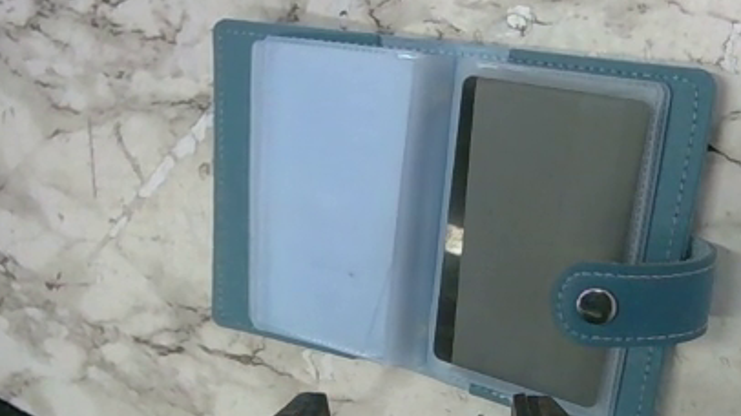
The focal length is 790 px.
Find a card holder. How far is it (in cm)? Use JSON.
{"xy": [460, 179], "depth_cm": 22.7}
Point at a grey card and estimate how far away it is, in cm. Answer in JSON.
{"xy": [552, 141], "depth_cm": 21.1}
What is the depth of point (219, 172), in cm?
26.4
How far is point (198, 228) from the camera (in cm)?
30.2
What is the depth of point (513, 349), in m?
0.232
